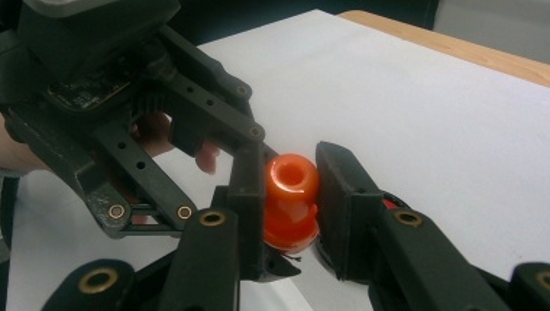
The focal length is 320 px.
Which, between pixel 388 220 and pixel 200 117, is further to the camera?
pixel 200 117

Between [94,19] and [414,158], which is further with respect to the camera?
[414,158]

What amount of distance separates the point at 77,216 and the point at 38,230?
2.9 cm

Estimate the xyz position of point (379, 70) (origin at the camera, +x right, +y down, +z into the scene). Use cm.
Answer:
(12.9, -10.5, 39.0)

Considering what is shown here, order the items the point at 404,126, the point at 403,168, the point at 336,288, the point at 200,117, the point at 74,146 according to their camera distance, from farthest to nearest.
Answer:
the point at 404,126
the point at 403,168
the point at 336,288
the point at 200,117
the point at 74,146

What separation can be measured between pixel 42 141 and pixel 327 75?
33.2 cm

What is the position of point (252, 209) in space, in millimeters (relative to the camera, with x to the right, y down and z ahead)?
(-5, 12, 74)

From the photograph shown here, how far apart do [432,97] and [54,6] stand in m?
0.346

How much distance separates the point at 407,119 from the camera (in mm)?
311

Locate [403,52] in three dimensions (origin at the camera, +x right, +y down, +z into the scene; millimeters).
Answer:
(169, -136, 420)

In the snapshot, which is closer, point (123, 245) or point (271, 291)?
point (271, 291)

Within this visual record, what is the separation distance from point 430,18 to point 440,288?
1778 millimetres

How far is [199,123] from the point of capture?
139mm

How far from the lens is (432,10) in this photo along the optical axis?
149.6 cm

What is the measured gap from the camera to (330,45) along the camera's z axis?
454 millimetres

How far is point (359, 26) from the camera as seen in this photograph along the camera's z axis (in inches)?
19.55

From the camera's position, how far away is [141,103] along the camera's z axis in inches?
5.17

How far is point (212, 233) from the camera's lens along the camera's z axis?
0.064 m

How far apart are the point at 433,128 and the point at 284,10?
0.508 m

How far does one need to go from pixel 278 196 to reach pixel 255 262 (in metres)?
0.025

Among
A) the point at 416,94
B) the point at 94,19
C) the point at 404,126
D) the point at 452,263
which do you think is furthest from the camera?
the point at 416,94

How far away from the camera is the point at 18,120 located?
10.3cm

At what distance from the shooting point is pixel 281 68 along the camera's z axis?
0.413 meters
